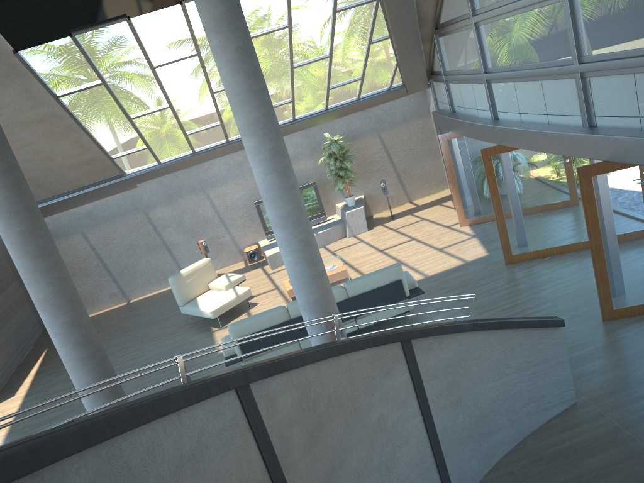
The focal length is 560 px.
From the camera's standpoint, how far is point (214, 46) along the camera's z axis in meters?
4.93

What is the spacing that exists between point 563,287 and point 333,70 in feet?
19.4

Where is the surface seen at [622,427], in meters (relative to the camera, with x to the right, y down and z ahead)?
(2.77, 1.71, 5.13)

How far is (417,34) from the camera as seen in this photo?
10563 millimetres

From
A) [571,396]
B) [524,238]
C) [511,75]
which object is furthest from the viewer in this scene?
[524,238]

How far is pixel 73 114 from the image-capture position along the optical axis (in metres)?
9.18

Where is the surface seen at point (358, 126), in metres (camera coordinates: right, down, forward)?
(0.91, -2.85, 13.87)

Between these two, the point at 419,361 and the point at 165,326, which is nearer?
the point at 419,361

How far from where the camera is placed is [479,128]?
9.16 m

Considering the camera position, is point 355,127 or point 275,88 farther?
point 355,127

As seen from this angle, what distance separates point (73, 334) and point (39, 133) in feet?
18.3

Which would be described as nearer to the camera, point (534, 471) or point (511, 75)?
point (534, 471)

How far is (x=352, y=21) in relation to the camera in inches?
376

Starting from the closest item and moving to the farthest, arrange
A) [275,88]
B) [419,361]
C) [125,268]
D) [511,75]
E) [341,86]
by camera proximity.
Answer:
[419,361]
[511,75]
[275,88]
[341,86]
[125,268]

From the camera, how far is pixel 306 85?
11.1 meters

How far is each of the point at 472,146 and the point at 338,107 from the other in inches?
125

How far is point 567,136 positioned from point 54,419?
27.9 ft

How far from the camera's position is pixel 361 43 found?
10315 mm

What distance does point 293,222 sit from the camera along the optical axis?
5349mm

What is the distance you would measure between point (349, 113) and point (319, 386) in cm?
1021

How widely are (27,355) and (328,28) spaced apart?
9.33 m

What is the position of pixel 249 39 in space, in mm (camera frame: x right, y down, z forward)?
(-648, -1798, 4974)

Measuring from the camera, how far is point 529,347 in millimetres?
5242
